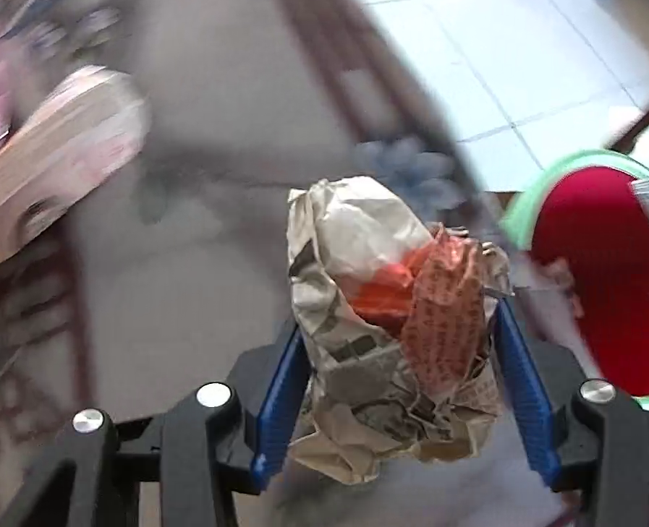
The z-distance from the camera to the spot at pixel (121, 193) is 23.9 centimetres.
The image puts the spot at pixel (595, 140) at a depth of 117.2 centimetres.
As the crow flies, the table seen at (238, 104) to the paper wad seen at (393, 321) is 20.9 centimetres.
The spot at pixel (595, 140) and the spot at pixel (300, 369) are 142.2 centimetres apart.
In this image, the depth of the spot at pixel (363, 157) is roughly 25.3 centimetres.
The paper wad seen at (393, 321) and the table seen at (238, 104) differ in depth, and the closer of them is the paper wad.
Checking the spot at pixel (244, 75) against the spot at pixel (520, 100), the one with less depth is the spot at pixel (244, 75).
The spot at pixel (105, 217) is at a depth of 23.5 centimetres.
